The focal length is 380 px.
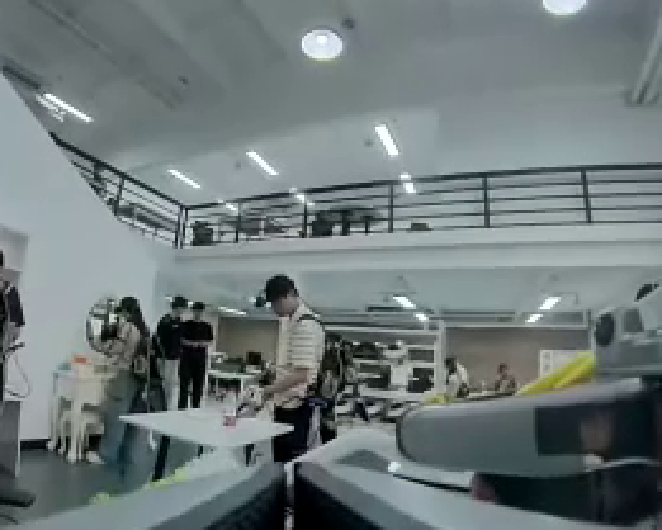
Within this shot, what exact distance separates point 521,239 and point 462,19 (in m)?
2.991

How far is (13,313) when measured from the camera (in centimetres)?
185.7

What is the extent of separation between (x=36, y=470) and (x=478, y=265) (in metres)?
4.783

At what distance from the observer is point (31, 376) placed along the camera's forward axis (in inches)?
99.21

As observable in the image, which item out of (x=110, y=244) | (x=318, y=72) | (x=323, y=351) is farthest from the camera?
(x=318, y=72)

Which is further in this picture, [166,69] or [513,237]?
[166,69]

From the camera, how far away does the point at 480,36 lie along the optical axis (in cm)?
475.9

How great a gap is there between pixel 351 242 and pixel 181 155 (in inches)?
154.46

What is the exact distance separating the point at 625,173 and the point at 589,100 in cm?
114.9

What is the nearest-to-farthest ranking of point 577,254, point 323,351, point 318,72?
point 323,351, point 577,254, point 318,72

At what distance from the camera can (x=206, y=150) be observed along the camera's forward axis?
646.6 cm

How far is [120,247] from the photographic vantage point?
3.554 metres

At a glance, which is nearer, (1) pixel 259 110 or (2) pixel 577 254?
(2) pixel 577 254

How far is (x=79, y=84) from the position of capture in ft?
19.031

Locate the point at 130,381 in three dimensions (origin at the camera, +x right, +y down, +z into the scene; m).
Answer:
(-1.723, 1.014, 2.956)

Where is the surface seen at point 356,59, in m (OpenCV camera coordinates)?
(0.427, -3.134, 5.484)

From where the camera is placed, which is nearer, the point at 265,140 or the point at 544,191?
the point at 544,191

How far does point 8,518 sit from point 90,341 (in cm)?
193.0

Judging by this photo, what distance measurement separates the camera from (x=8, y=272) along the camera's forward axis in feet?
7.604

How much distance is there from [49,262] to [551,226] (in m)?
5.183

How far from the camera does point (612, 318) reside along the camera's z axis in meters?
0.180

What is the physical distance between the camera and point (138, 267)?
12.522 ft

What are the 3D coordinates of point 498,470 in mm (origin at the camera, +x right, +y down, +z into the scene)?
(71, 84, 142)
